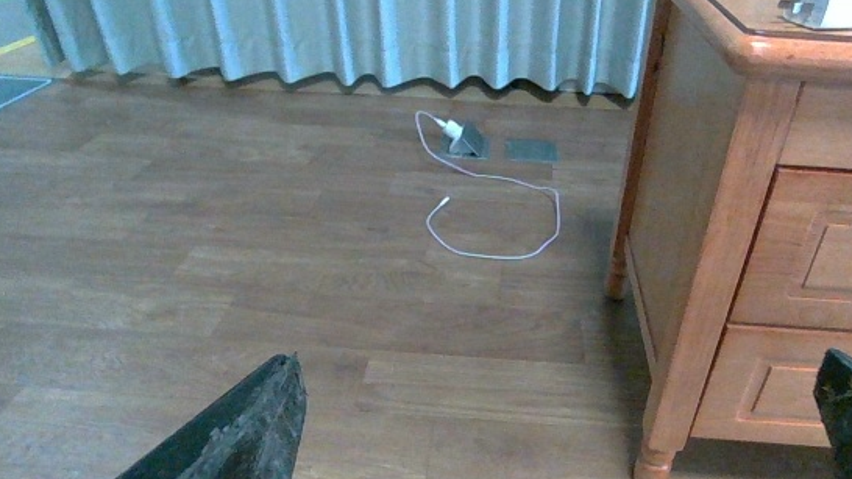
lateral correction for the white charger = Right.
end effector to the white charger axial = 0.345 metres.
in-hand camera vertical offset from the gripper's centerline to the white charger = Up 0.010 metres.
